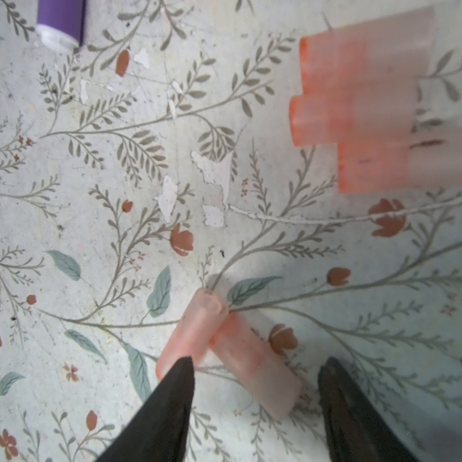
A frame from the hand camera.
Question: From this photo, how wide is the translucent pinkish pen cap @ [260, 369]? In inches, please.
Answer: 0.7 inches.

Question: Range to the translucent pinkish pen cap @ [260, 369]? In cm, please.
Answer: 10.0 centimetres.

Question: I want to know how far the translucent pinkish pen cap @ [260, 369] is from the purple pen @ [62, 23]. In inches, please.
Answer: 6.3 inches.

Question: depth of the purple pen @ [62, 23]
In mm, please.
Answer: 113 millimetres.

